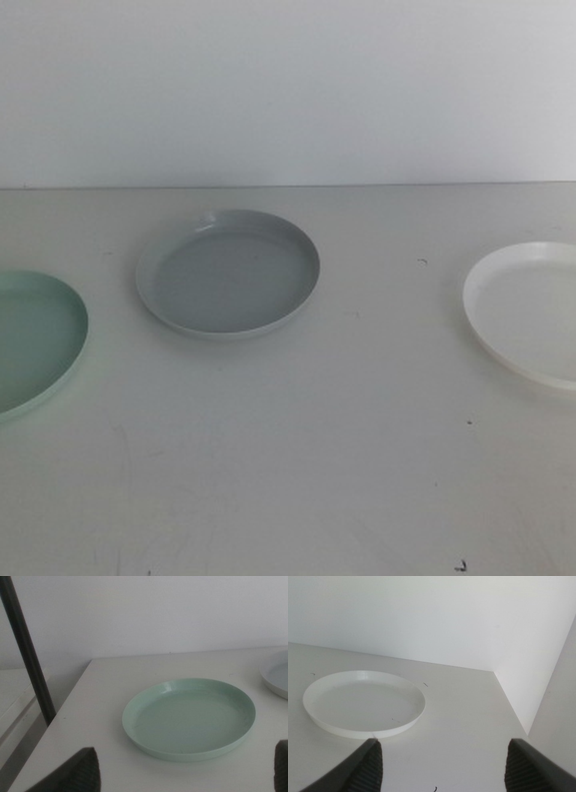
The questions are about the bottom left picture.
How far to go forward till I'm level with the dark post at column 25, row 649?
around 12.7 inches
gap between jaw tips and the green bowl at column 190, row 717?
around 12.5 inches
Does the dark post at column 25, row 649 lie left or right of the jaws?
left
